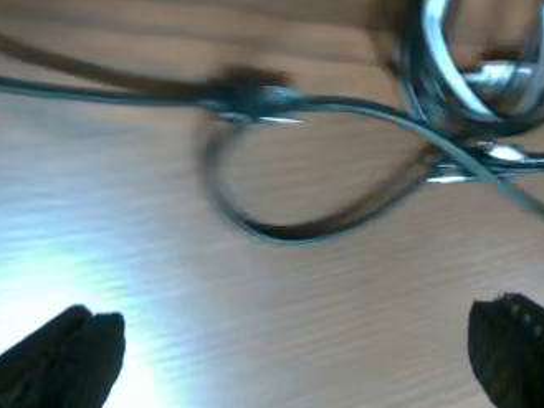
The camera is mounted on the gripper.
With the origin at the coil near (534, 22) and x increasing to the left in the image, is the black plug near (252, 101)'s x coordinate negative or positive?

Positive

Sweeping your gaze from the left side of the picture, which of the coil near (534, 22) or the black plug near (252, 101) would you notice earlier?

The black plug

